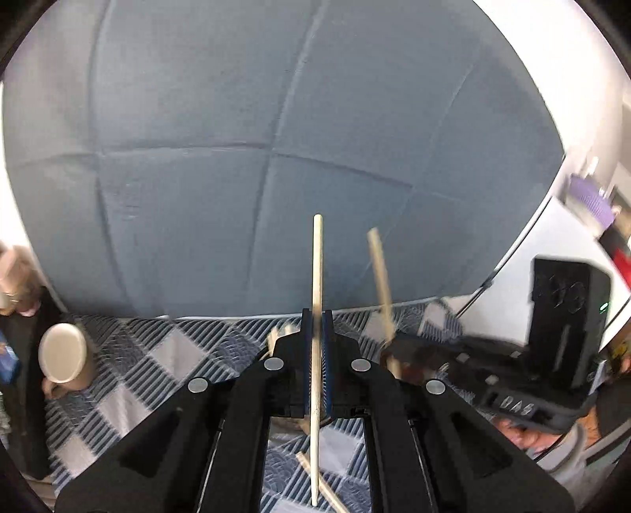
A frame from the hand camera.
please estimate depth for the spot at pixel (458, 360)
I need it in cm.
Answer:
11.6
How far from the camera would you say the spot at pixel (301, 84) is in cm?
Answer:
18.6
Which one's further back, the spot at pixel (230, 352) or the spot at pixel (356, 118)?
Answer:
spot at pixel (230, 352)
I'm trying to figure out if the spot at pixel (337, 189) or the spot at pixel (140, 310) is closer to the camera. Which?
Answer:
spot at pixel (337, 189)
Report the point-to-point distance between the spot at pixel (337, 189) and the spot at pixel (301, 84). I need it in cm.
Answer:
13.1
